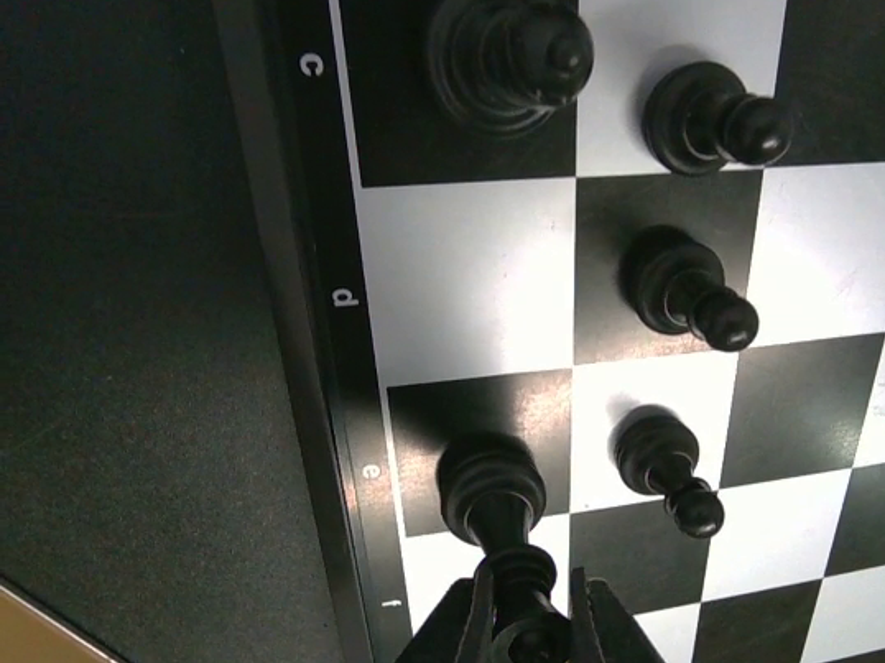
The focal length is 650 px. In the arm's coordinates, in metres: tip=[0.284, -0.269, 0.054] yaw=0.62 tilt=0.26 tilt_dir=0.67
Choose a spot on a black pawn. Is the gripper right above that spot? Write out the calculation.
Black pawn: pixel (703, 124)
Where the gripper would land: (533, 610)
Gap right in the image ≈ 0.026 m
Gap up in the image ≈ 0.066 m
Image right, in the arm's axes = (cos(yaw), sin(yaw)) = (cos(0.62), sin(0.62)) = (0.814, 0.581)
Image up, in the arm's axes = (-sin(yaw), cos(yaw)) = (-0.581, 0.814)
Move = gap right × image right + gap up × image up = 0.026 × (0.814, 0.581) + 0.066 × (-0.581, 0.814) = (-0.017, 0.069) m
Target = tip + move = (0.284, -0.269) + (-0.017, 0.069) = (0.267, -0.200) m
Distance to move = √((-0.017)² + 0.069²) = 0.071 m
Lined up (within 0.02 m)? 0.071 ≥ 0.02, so no
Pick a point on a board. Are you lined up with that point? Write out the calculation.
Board: pixel (867, 598)
Where the gripper would land: (533, 610)
Gap right in the image ≈ 0.093 m
Gap up in the image ≈ -0.044 m
Image right, in the arm's axes = (cos(yaw), sin(yaw)) = (cos(0.62), sin(0.62)) = (0.814, 0.581)
Image up, in the arm's axes = (-sin(yaw), cos(yaw)) = (-0.581, 0.814)
Move = gap right × image right + gap up × image up = 0.093 × (0.814, 0.581) + (-0.044) × (-0.581, 0.814) = (0.101, 0.018) m
Target = tip + move = (0.284, -0.269) + (0.101, 0.018) = (0.385, -0.251) m
Distance to move = √(0.101² + 0.018²) = 0.103 m
Lined up (within 0.02 m)? 0.103 ≥ 0.02, so no
